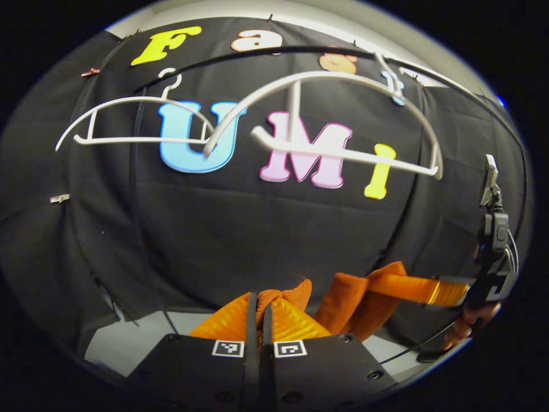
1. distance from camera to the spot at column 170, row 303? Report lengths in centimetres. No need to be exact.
81 centimetres
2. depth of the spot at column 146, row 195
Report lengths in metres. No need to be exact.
0.59 metres
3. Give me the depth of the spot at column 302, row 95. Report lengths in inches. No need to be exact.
24 inches
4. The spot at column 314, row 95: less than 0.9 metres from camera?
yes
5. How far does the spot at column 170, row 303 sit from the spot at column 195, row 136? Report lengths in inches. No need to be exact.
41 inches
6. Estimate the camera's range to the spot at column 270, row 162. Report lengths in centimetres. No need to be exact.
65 centimetres
